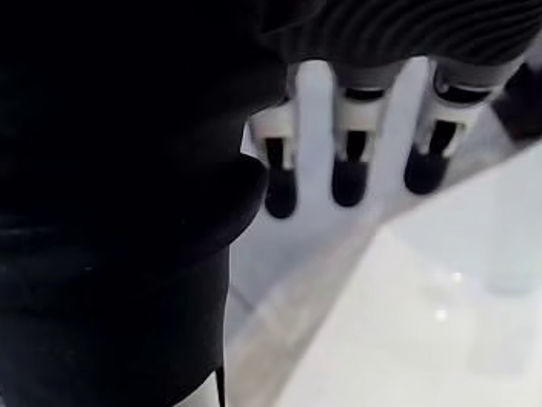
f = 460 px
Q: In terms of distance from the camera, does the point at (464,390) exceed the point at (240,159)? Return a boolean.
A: true
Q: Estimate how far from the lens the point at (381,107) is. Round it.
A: ~6 inches
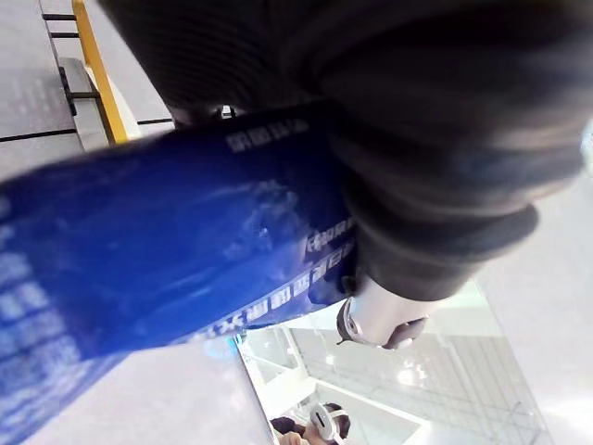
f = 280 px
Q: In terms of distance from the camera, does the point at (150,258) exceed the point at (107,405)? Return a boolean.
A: false
